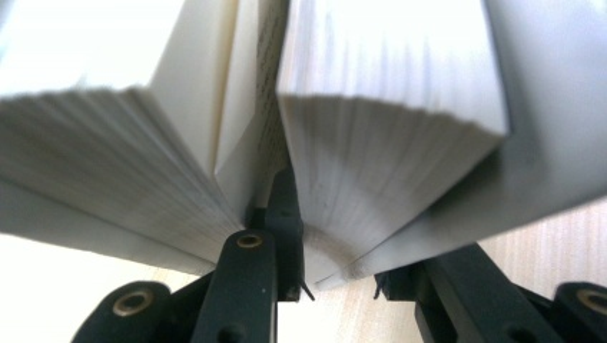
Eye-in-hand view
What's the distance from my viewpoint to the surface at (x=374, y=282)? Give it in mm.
212
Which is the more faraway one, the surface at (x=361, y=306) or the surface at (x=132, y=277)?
surface at (x=132, y=277)
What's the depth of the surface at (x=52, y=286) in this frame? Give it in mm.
253
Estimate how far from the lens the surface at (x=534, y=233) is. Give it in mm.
202
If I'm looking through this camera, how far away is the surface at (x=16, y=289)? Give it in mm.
257
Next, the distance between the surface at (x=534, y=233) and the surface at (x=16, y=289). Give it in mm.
398
